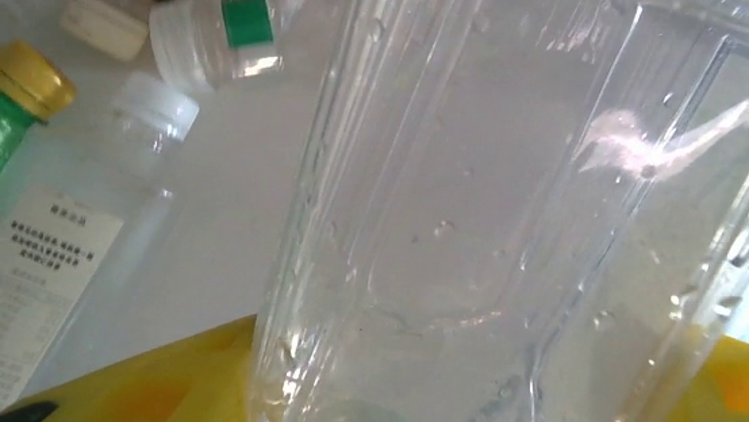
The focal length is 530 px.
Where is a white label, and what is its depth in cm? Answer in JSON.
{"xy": [56, 240], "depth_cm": 18.1}
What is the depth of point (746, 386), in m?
0.069
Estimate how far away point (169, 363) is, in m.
0.073
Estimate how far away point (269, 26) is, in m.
0.222
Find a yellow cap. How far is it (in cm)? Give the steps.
Location: (37, 87)
Edges: (14, 102), (46, 60)
Size in pixels = √((46 − 14)² + (102 − 60)²) = 53 px
True size ≈ 1.9 cm
Distance = focal length × true size / size in pixels = 530 × 1.9 / 53 = 19.0 cm
